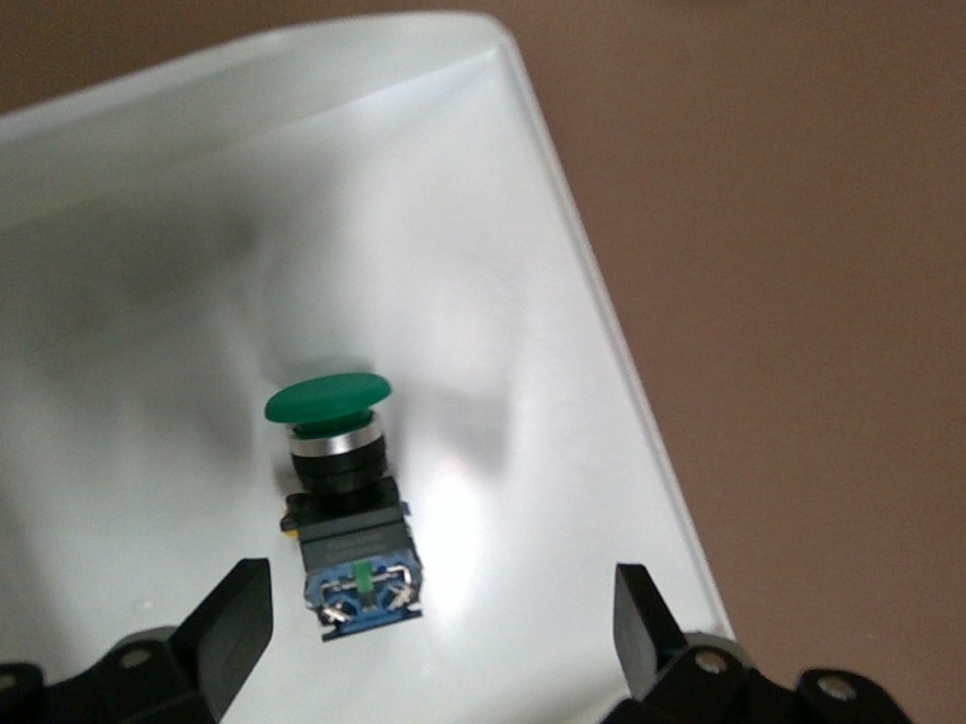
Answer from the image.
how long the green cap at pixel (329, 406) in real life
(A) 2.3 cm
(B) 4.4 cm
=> (B)
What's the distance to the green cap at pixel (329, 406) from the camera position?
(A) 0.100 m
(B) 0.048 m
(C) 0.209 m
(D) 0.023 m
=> (C)
